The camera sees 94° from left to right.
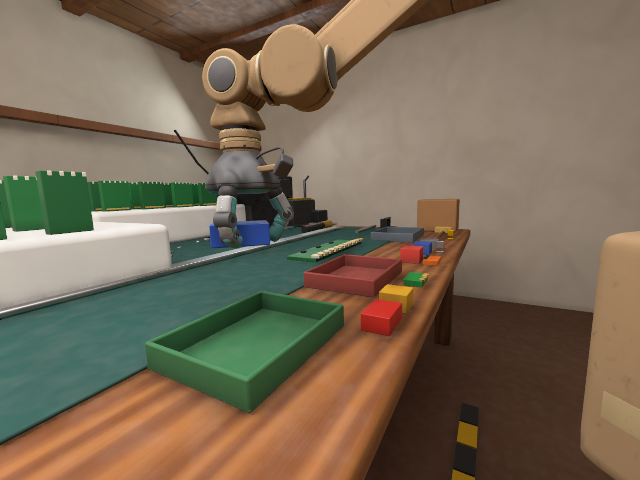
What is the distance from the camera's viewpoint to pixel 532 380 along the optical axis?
1.577 m

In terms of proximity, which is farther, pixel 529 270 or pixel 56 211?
pixel 529 270

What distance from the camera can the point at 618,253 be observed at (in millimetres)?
321

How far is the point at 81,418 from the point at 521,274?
304.0 centimetres

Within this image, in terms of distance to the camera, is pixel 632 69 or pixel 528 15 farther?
pixel 528 15

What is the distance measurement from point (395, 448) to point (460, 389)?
0.541m

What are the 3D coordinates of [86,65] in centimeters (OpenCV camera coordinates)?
(-189.0, -141.2, 242.5)

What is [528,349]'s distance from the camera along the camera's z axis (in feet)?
6.174

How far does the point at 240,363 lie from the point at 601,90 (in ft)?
10.098

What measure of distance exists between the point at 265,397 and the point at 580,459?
4.649 feet

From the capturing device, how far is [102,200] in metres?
1.368

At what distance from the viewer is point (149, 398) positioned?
0.379 metres

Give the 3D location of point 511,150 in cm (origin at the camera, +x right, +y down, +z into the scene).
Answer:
(160.7, -75.1, 251.4)

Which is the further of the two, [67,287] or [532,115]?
[532,115]

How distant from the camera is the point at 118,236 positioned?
0.837 m

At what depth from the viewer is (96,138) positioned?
8.237 ft

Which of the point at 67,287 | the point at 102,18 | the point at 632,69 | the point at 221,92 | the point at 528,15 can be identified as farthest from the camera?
the point at 102,18

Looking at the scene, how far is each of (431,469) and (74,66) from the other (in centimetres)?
344.9

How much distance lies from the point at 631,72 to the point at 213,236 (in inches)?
122.64

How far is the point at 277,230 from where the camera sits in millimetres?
468

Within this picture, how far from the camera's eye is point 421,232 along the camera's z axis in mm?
1644

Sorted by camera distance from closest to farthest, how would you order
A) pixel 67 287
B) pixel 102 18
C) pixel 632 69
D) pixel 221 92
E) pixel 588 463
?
pixel 221 92 → pixel 67 287 → pixel 588 463 → pixel 632 69 → pixel 102 18

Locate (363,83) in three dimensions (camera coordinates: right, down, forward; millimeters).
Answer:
(441, -1586, 3037)
